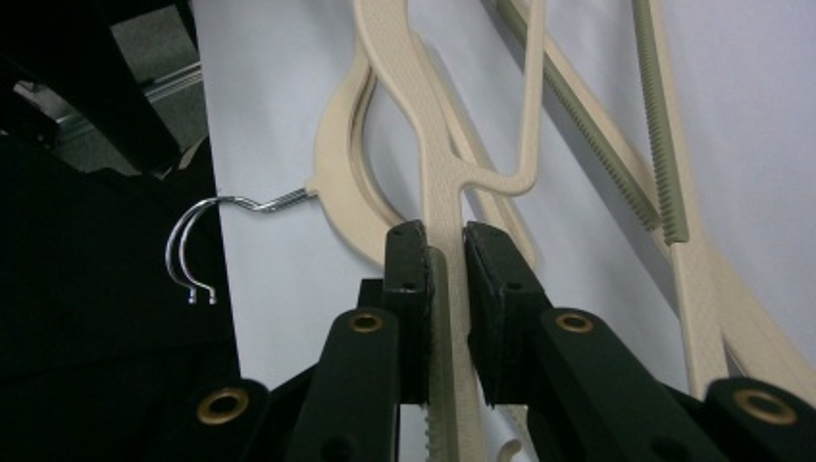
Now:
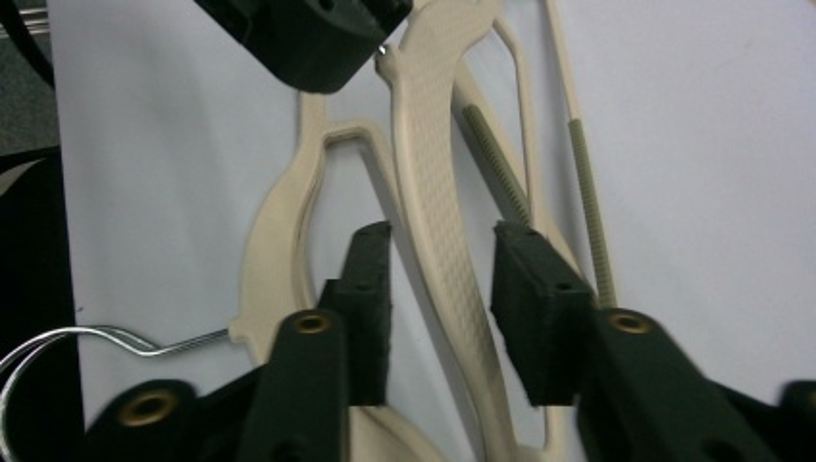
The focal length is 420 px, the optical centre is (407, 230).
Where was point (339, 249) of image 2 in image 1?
[386, 127]
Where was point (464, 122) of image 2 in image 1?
[495, 12]
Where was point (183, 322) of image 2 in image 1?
[278, 188]
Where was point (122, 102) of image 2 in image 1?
[235, 58]
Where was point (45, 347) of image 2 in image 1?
[201, 211]
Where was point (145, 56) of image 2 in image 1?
[248, 24]
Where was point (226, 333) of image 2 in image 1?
[304, 190]
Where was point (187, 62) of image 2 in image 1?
[275, 21]
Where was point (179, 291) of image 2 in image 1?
[275, 170]
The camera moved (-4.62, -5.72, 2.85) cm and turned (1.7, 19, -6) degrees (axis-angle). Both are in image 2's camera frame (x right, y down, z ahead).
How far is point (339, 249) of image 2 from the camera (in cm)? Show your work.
Same point in image 1: (386, 127)
Lens distortion: small
Corrected for the turn = (386, 127) rotated by (-1.7, -19, 6) degrees = (251, 124)
Shift in y = 124 − 249 = -125 px
Pixels from centre = 124 − 230 = -106 px
Depth = (focal length × move down − pixels from centre × move ahead) ÷ shift = (420 × (-5.72) − (-106) × 2.85) ÷ (-125) = (-2402.4 − (-302.1)) ÷ (-125) = -2100.3 ÷ (-125) = 16.8 cm
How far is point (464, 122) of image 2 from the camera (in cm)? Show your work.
Same point in image 1: (495, 12)
Lens distortion: small
Corrected for the turn = (495, 12) rotated by (-1.7, -19, 6) degrees = (375, 35)
Shift in x = 375 − 464 = -89 px
Pixels from centre = 375 − 407 = -32 px
Depth = (focal length × move right − pixels from centre × move ahead) ÷ shift = (420 × (-4.62) − (-32) × 2.85) ÷ (-89) = (-1940.4 − (-91.2)) ÷ (-89) = -1849.2 ÷ (-89) = 20.8 cm
